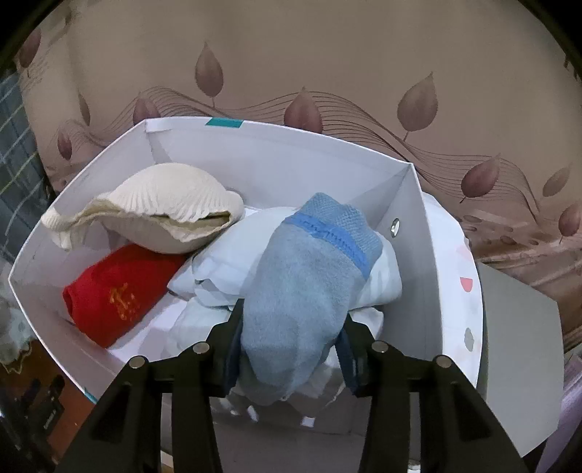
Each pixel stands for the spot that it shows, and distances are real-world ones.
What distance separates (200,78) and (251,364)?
36.3 cm

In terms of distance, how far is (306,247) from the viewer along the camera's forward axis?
3.47 inches

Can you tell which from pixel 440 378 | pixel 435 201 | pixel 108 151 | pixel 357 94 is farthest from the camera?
pixel 435 201

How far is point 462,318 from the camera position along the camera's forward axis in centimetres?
20.7

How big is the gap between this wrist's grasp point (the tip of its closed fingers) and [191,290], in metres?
0.091

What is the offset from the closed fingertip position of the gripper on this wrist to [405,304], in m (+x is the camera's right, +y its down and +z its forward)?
(0.079, 0.004, 0.009)

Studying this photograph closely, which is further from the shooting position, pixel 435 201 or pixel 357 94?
pixel 435 201

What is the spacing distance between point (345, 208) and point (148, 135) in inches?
9.78

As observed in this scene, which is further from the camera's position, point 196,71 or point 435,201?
point 435,201

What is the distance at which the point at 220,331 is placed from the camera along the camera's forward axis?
8.6 centimetres

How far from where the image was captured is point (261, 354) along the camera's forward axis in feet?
0.279

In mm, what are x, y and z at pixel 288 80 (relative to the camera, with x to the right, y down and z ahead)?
(-1, -217, 235)

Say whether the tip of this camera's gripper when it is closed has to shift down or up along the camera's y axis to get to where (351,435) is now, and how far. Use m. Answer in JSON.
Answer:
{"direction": "down", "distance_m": 0.121}

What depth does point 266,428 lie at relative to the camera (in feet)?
0.447

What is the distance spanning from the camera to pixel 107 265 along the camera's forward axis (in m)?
0.144

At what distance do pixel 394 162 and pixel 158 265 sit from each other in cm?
22.7

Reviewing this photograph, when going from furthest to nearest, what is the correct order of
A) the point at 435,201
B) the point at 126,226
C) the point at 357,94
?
the point at 435,201, the point at 357,94, the point at 126,226

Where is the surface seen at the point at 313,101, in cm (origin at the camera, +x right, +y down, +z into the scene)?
(3.2, -19.6, 25.6)

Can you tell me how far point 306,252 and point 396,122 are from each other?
0.886 ft

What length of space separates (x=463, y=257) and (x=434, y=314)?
0.245m

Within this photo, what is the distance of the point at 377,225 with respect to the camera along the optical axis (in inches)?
9.55

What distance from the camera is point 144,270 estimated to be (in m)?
0.159

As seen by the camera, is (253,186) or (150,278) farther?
(253,186)

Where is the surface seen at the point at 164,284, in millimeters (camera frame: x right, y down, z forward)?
(-111, 33, 176)

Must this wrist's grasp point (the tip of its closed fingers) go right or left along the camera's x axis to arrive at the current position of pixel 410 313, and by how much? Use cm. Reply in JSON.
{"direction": "right", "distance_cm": 7.8}

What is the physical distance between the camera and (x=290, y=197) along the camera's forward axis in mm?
242

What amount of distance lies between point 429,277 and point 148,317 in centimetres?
23.2
